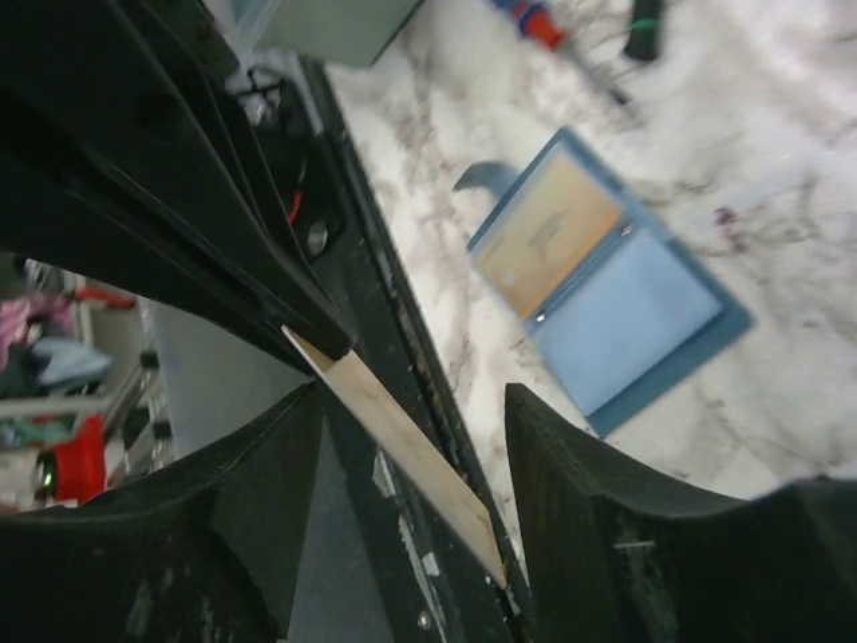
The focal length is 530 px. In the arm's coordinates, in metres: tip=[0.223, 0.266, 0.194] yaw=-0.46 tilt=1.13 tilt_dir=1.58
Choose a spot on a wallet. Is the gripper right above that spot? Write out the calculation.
Wallet: at (623, 314)
Spot straight below the gripper: (656, 376)
Error right in the image ≈ -0.014 m
Error up in the image ≈ 0.033 m
Image right, in the arm's axes = (cos(yaw), sin(yaw)) = (cos(-0.46), sin(-0.46)) = (0.896, -0.444)
Image up, in the arm's axes = (-sin(yaw), cos(yaw)) = (0.444, 0.896)
Move = error right × image right + error up × image up = -0.014 × (0.896, -0.444) + 0.033 × (0.444, 0.896) = (0.002, 0.036) m
New position = tip + move = (0.223, 0.266) + (0.002, 0.036) = (0.225, 0.302) m
Length of the move = √(0.002² + 0.036²) = 0.036 m
Lined up (within 0.02 m)? 0.036 ≥ 0.02, so no
